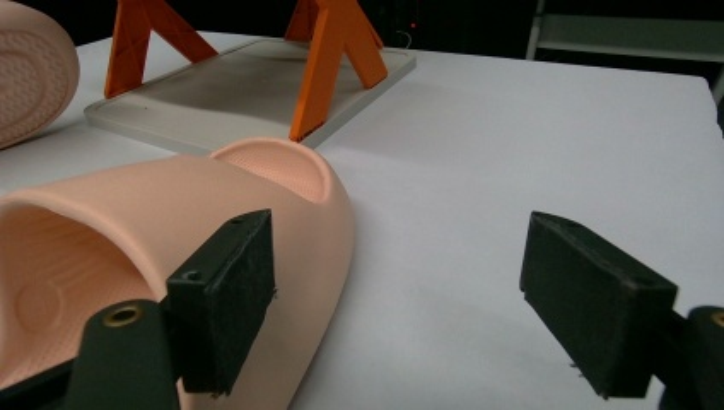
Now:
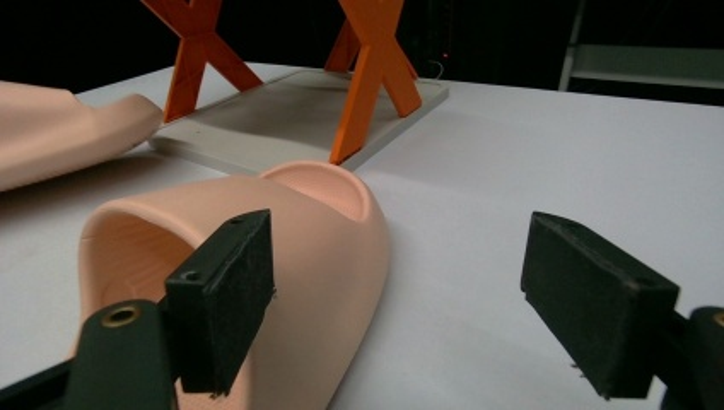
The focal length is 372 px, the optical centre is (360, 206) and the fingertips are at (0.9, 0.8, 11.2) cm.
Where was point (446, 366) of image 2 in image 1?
[418, 354]
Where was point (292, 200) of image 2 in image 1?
[246, 184]
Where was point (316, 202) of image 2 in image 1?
[272, 184]
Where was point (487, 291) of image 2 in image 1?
[460, 272]
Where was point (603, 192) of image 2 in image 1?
[574, 164]
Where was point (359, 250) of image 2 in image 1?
[320, 234]
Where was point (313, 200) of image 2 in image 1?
[268, 182]
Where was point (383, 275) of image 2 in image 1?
[348, 259]
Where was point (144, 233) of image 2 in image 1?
[63, 227]
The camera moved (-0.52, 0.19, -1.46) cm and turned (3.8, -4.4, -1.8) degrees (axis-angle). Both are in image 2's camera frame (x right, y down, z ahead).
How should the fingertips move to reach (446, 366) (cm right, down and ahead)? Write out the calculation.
In image 1: (418, 354)
Lens distortion: small
Corrected for the turn = (418, 354) rotated by (-3.8, 4.4, 1.8) degrees = (445, 388)
Shift in y = 388 - 366 = 22 px
Pixels from centre = 388 - 206 = 182 px
Depth = (focal length * move down - pixels from centre * move ahead) / shift = (372 * 0.19 - 182 * (-1.46)) / 22 = (70.68 - (-265.72)) / 22 = 336.4 / 22 = 15.3 cm
Right of the camera = (x - centre x) * depth / focal length = (446 - 360) * 15.3 / 372 = 3.5 cm
Down from the camera = (y - centre y) * depth / focal length = (366 - 206) * 15.3 / 372 = 6.6 cm
Offset = (right, down, depth) - fingertips = (3.5, 6.6, 15.3) - (0.9, 0.8, 11.2) = (2.6, 5.8, 4.1) cm
Between the fingers? no
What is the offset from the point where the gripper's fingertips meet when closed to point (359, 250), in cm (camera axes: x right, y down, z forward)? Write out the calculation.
In image 1: (320, 234)
Lens distortion: small
Corrected for the turn = (320, 234) rotated by (-3.8, 4.4, 1.8) degrees = (347, 258)
Shift in x = 347 - 359 = -12 px
Pixels from centre = 347 - 360 = -13 px
Depth = (focal length * move right - pixels from centre * move ahead) / shift = (372 * (-0.52) - (-13) * (-1.46)) / (-12) = (-193.44 - 18.98) / (-12) = -212.42 / (-12) = 17.7 cm
Right of the camera = (x - centre x) * depth / focal length = (359 - 360) * 17.7 / 372 = 0.0 cm
Down from the camera = (y - centre y) * depth / focal length = (250 - 206) * 17.7 / 372 = 2.1 cm
Offset = (right, down, depth) - fingertips = (0.0, 2.1, 17.7) - (0.9, 0.8, 11.2) = (-0.9, 1.3, 6.5) cm
Between the fingers? no
